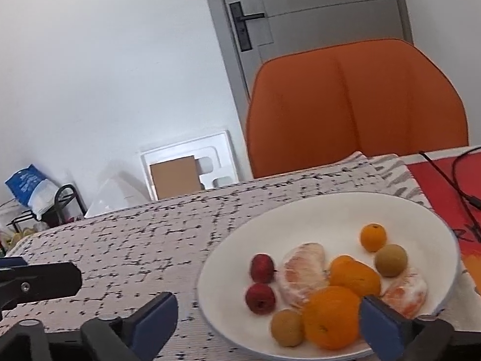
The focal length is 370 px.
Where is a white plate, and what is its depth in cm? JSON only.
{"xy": [333, 220], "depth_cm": 35.0}
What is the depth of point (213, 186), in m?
1.82
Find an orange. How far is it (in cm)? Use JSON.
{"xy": [330, 313], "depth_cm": 21.8}
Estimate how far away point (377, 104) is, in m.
0.75
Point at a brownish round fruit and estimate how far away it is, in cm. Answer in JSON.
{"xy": [393, 258], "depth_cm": 27.3}
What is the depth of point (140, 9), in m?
1.47
